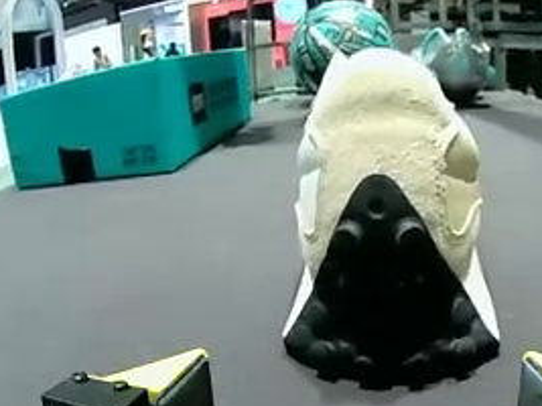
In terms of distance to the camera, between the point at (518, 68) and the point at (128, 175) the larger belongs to the point at (518, 68).
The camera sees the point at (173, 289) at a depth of 10 in.
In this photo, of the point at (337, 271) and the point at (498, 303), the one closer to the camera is the point at (337, 271).
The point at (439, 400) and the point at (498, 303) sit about 3 in from each other.
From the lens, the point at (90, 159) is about 21 in away.
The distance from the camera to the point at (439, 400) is 5 in.
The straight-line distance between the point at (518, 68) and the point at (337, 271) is 106 in.
